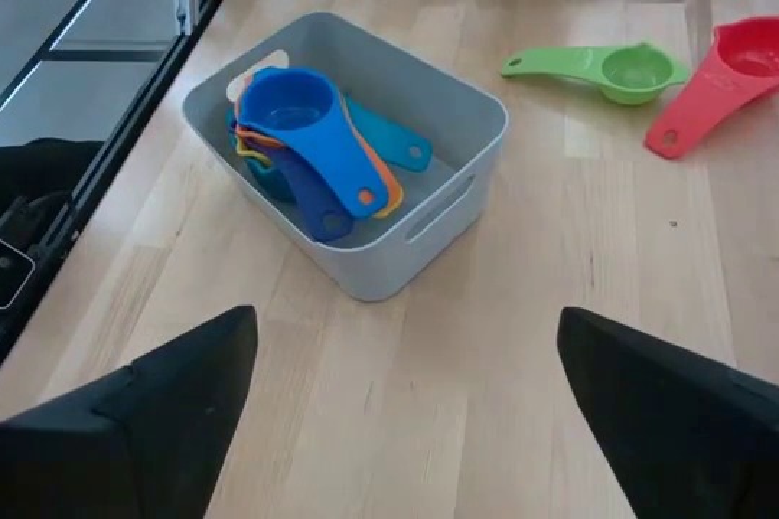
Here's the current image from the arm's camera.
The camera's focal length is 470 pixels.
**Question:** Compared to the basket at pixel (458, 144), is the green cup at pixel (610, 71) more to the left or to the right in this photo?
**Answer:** right

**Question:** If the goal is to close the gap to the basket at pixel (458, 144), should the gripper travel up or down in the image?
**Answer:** up

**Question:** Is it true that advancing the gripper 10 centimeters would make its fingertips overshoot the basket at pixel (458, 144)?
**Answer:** No

